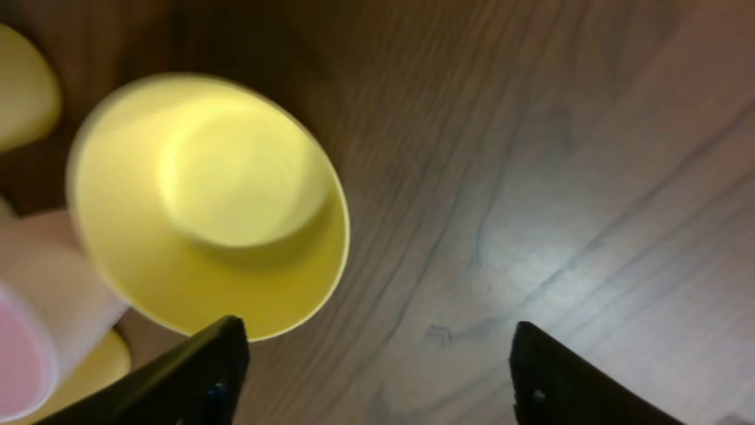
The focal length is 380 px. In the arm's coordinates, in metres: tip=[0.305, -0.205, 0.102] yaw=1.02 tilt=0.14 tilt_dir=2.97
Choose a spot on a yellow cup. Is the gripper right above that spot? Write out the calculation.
Yellow cup: pixel (208, 201)
Spot straight below the gripper: (386, 214)
Error right in the picture ≈ -0.095 m
Error up in the picture ≈ 0.006 m
Picture right, in the arm's axes = (cos(yaw), sin(yaw)) = (cos(1.02), sin(1.02)) = (0.523, 0.852)
Picture up, in the arm's axes = (-sin(yaw), cos(yaw)) = (-0.852, 0.523)
Move = error right × picture right + error up × picture up = -0.095 × (0.523, 0.852) + 0.006 × (-0.852, 0.523) = (-0.055, -0.078) m
Goal = tip + move = (0.305, -0.205) + (-0.055, -0.078) = (0.250, -0.283) m
Length of the move = √((-0.055)² + (-0.078)²) = 0.095 m
Lined up (within 0.02 m)? 0.095 ≥ 0.02, so no
